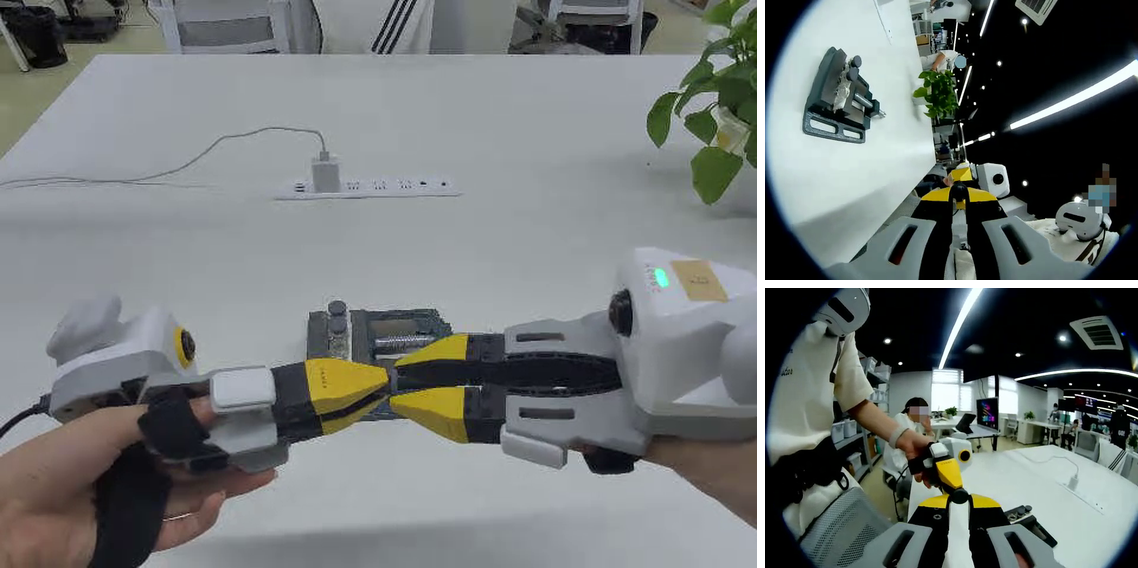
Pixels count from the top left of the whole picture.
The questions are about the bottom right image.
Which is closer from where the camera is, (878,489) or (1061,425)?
(878,489)

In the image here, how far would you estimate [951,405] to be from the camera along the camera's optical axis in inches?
167.71

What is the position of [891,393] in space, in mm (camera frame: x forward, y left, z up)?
(3662, 2278, 1491)

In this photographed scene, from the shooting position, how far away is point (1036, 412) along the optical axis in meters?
4.761

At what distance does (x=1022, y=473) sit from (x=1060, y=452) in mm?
596

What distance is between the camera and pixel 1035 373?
11.398ft

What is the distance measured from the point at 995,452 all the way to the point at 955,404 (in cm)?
375.8

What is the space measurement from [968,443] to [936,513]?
0.653ft

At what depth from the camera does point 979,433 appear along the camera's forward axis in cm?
83.8

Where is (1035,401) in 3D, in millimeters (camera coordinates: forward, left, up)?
(4685, -3588, 1626)

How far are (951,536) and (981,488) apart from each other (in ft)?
0.729

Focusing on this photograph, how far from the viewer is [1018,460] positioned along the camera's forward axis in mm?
639

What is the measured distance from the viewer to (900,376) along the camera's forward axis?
11.937 feet

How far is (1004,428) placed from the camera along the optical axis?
437.1cm

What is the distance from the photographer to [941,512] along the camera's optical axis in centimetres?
7.2

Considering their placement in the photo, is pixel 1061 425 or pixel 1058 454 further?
pixel 1061 425

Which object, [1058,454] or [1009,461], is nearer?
[1009,461]
